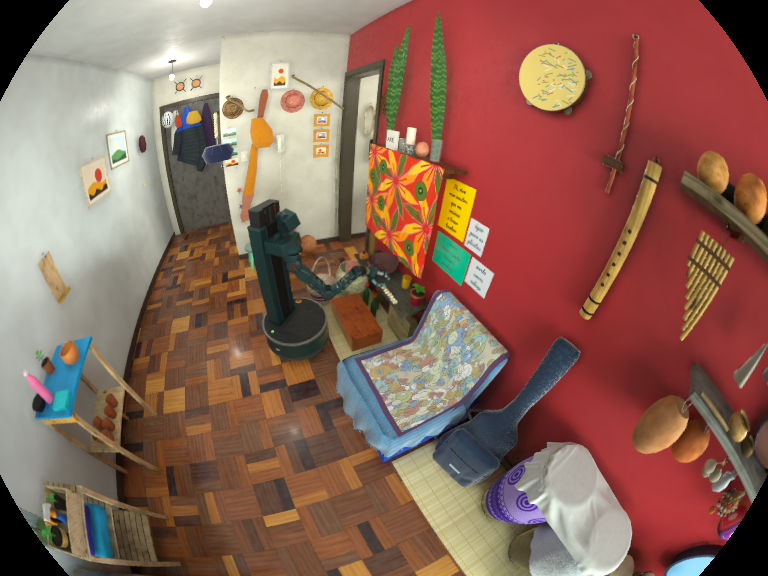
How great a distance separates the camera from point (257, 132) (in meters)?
2.064

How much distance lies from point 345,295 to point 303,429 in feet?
4.647

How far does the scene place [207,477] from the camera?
3.423 feet

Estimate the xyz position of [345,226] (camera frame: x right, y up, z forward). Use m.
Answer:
(-0.512, 0.818, 3.330)

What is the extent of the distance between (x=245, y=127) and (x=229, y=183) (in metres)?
0.647

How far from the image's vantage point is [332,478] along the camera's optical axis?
1.237m

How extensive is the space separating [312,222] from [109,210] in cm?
248.3

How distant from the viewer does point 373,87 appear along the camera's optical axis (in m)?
2.371

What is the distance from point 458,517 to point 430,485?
11.37 inches

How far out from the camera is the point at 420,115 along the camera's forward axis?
139.1 centimetres

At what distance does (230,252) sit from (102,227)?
1.840 metres

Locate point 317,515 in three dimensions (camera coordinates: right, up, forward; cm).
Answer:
(-38.1, -130.4, 103.1)

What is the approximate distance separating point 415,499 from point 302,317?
5.053 ft

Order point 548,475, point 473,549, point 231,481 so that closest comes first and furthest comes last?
point 548,475, point 473,549, point 231,481

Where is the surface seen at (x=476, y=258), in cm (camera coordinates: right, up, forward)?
(49.9, 15.9, 132.1)

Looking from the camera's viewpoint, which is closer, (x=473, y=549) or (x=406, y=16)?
(x=473, y=549)

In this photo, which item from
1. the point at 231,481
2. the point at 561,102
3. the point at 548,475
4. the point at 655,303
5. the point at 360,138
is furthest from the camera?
the point at 360,138

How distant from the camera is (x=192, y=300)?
89.01 inches

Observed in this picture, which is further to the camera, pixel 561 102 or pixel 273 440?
pixel 273 440

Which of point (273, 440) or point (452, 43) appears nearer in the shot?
point (452, 43)

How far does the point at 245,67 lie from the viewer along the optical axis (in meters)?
1.634

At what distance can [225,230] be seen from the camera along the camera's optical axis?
3.546 metres

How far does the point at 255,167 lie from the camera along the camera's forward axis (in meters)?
2.337
